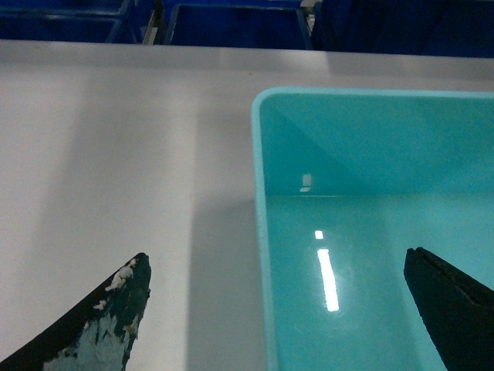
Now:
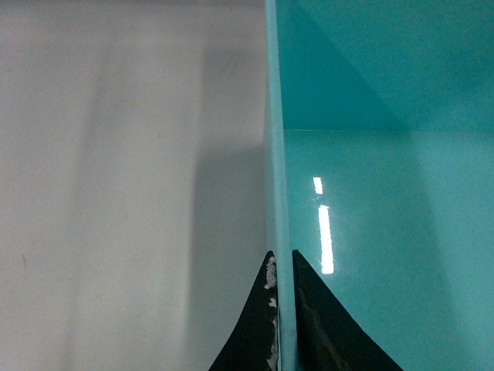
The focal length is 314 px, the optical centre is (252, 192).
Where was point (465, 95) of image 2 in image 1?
[463, 165]
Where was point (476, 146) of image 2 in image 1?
[472, 204]
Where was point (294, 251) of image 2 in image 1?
on the gripper
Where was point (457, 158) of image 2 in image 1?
[457, 216]
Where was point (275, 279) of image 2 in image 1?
on the gripper
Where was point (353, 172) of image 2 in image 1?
[369, 233]
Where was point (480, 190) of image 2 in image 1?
[480, 245]
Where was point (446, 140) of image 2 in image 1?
[446, 199]
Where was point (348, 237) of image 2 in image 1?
[371, 295]
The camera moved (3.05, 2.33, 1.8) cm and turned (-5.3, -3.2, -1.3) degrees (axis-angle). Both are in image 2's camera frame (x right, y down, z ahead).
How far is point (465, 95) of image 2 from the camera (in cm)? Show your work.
In image 1: (463, 165)
Lens distortion: small
Without the rotation = (463, 165) rotated by (5.3, 3.2, 1.3) degrees = (493, 139)
Disparity in y = 139 - 95 = 44 px
Pixels from centre = 139 - 192 = -53 px
Depth = (focal length × move down - pixels from centre × move ahead) / disparity = (314 × 2.33 - (-53) × 1.8) / 44 = (731.62 - (-95.4)) / 44 = 827.02 / 44 = 18.8 cm
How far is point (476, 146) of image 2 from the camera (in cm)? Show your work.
In image 1: (472, 204)
Lens distortion: small
Without the rotation = (472, 204) rotated by (5.3, 3.2, 1.3) degrees = (499, 180)
Disparity in y = 180 - 146 = 34 px
Pixels from centre = 180 - 192 = -12 px
Depth = (focal length × move down - pixels from centre × move ahead) / disparity = (314 × 2.33 - (-12) × 1.8) / 34 = (731.62 - (-21.6)) / 34 = 753.22 / 34 = 22.2 cm
